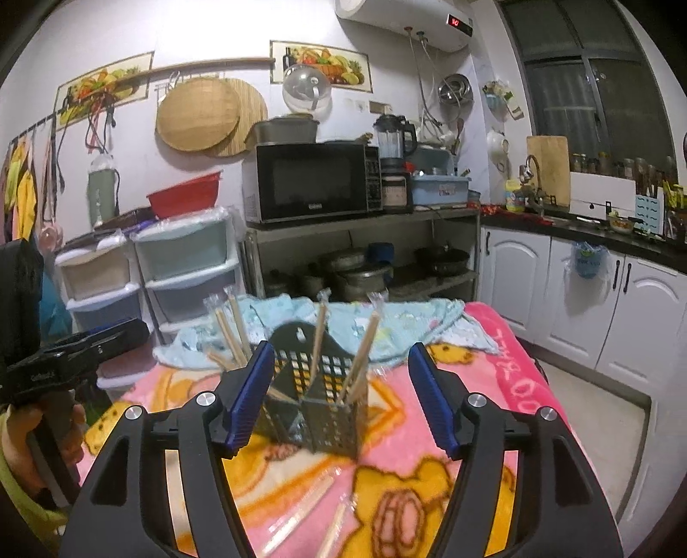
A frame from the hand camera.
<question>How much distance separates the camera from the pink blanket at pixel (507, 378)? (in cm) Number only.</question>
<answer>36.6</answer>
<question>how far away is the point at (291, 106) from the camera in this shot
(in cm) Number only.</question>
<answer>104.0</answer>
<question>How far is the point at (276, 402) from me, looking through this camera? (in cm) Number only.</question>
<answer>27.6</answer>
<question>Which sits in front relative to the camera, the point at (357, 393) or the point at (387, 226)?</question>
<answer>point at (357, 393)</answer>
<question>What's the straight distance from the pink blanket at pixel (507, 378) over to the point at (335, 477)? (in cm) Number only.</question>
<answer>32.1</answer>
